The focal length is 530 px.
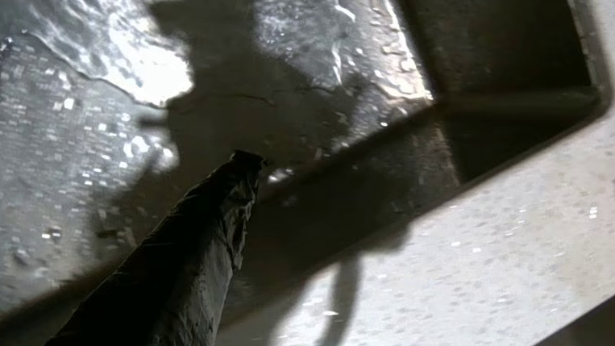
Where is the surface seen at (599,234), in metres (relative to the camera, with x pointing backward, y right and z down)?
(-0.293, 0.176, 0.036)

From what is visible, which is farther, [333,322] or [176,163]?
[176,163]

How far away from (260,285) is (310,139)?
0.703 ft

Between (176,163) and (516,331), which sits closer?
(516,331)

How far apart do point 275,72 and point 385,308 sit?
0.829 ft

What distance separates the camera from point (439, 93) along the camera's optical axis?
1.508ft

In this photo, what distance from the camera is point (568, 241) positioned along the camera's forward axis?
0.947 ft

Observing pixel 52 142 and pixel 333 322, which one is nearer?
pixel 333 322

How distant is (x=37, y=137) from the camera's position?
0.44 metres

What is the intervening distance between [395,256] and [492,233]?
58 millimetres

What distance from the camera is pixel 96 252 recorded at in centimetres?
45.3

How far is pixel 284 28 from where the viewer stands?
1.490 feet

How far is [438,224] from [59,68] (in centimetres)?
31.6

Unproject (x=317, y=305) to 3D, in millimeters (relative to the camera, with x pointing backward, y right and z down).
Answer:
(-258, 6, 65)

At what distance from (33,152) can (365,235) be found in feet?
0.96

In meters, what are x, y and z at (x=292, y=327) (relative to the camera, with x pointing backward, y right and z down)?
(-0.256, -0.007, 0.076)

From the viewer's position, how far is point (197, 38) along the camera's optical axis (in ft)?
1.46

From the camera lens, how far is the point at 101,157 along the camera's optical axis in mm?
444

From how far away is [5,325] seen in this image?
0.45 m

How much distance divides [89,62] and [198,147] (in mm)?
99

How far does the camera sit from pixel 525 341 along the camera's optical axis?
0.29m
